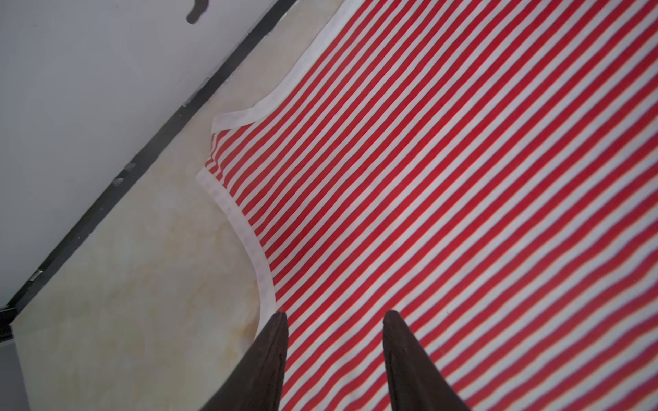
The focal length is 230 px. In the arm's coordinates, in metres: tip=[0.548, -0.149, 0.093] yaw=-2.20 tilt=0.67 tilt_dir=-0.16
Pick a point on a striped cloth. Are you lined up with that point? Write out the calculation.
Striped cloth: at (442, 186)
Where the gripper would land if lowered straight down: (365, 286)
Gap right in the picture ≈ 0.055 m
Gap up in the picture ≈ 0.064 m
Picture right, in the arm's axes = (cos(yaw), sin(yaw)) = (cos(-2.20), sin(-2.20)) = (-0.589, -0.808)
Picture up, in the arm's axes = (-sin(yaw), cos(yaw)) = (0.808, -0.589)
Move = gap right · picture right + gap up · picture up = 0.055 · (-0.589, -0.808) + 0.064 · (0.808, -0.589) = (0.019, -0.082) m
Goal = tip + move = (0.548, -0.149) + (0.019, -0.082) = (0.567, -0.231) m
Distance to move = √(0.019² + (-0.082)²) = 0.084 m
Lined up (within 0.02 m)? 0.084 ≥ 0.02, so no
